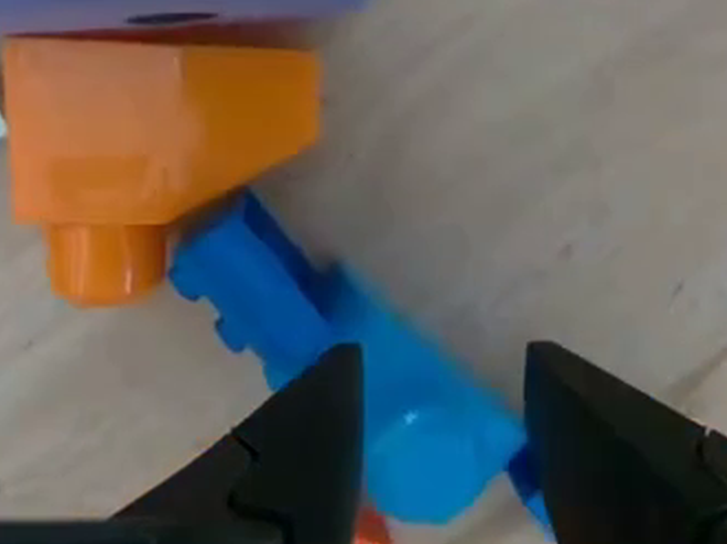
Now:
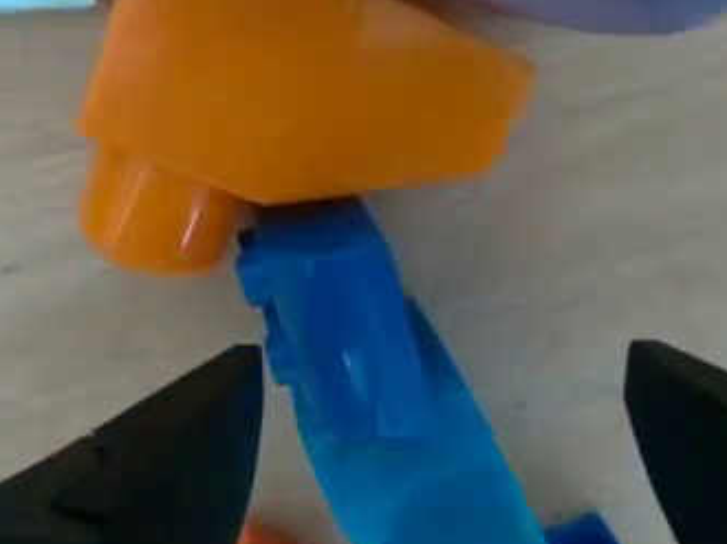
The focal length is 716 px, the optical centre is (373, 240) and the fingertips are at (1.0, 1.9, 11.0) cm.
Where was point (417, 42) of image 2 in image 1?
[216, 70]
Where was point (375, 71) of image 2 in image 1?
[196, 101]
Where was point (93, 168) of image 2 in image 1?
[48, 245]
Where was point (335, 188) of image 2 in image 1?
[209, 193]
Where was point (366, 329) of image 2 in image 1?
[264, 288]
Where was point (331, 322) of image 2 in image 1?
[244, 292]
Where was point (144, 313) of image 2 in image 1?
[133, 345]
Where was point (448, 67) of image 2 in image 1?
[247, 78]
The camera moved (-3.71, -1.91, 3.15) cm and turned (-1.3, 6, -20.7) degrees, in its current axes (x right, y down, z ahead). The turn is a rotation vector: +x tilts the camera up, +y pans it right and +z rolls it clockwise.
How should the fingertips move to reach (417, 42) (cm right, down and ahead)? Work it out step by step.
In image 1: (216, 70)
Lens distortion: small
Without the rotation = (216, 70) rotated by (1.3, -6, 20.7) degrees = (212, -11)
Parallax in x = 212 − 417 = -205 px
Pixels from centre = 212 − 373 = -161 px
Depth = (focal length × move right − pixels from centre × move ahead) ÷ parallax = (716 × (-3.71) − (-161) × 3.15) ÷ (-205) = (-2656.36 − (-507.15)) ÷ (-205) = -2149.21 ÷ (-205) = 10.5 cm
Right of the camera = (x − centre x) × depth ÷ focal length = (417 − 373) × 10.5 ÷ 716 = 0.6 cm
Down from the camera = (y − centre y) × depth ÷ focal length = (42 − 240) × 10.5 ÷ 716 = -2.9 cm
From the fingertips = (right, down, depth) − fingertips = (0.6, -2.9, 10.5) − (1.0, 1.9, 11.0) = (-0.4, -4.8, -0.5) cm
Between the fingers? no
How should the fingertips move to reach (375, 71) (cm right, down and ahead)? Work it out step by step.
In image 1: (196, 101)
Lens distortion: small
Without the rotation = (196, 101) rotated by (1.3, -6, 20.7) degrees = (181, 11)
Parallax in x = 181 − 375 = -194 px
Pixels from centre = 181 − 373 = -192 px
Depth = (focal length × move right − pixels from centre × move ahead) ÷ parallax = (716 × (-3.71) − (-192) × 3.15) ÷ (-194) = (-2656.36 − (-604.8)) ÷ (-194) = -2051.56 ÷ (-194) = 10.6 cm
Right of the camera = (x − centre x) × depth ÷ focal length = (375 − 373) × 10.6 ÷ 716 = 0.0 cm
Down from the camera = (y − centre y) × depth ÷ focal length = (71 − 240) × 10.6 ÷ 716 = -2.5 cm
From the fingertips = (right, down, depth) − fingertips = (0.0, -2.5, 10.6) − (1.0, 1.9, 11.0) = (-1.0, -4.4, -0.4) cm
Between the fingers? no
